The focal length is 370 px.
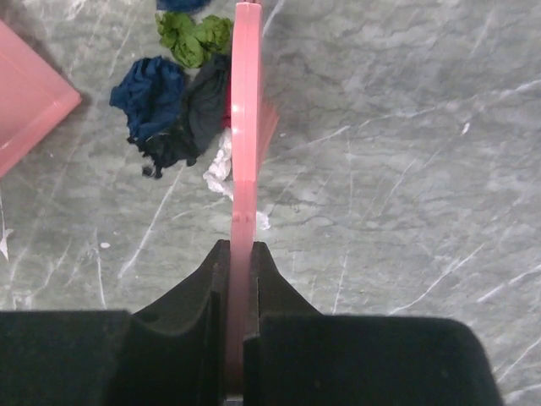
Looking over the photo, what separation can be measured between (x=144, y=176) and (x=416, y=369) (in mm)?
270

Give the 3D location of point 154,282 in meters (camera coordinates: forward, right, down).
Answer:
(0.315, -0.101, 0.069)

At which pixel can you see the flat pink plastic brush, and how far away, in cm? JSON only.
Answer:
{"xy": [245, 85], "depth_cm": 13.5}

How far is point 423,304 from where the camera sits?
0.325 meters

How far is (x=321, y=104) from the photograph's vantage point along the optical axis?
256 millimetres

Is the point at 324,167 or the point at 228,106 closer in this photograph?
the point at 228,106

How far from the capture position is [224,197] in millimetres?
283

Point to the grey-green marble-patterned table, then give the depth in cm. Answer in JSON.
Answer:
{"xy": [441, 169], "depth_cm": 27.6}

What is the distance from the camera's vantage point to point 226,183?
274 millimetres

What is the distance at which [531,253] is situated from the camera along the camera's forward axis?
0.305 m

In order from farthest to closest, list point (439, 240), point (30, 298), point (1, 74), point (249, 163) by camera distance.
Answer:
1. point (30, 298)
2. point (439, 240)
3. point (1, 74)
4. point (249, 163)

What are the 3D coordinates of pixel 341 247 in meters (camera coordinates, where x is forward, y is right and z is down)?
(0.301, 0.057, 0.036)

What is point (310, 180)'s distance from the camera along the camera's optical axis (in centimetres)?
27.8

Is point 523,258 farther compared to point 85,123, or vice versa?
point 523,258

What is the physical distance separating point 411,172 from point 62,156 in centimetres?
26.1

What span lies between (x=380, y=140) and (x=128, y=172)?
0.620 feet

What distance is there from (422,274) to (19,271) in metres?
0.347

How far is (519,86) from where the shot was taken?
0.830 feet

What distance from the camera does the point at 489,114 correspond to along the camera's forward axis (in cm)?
26.0
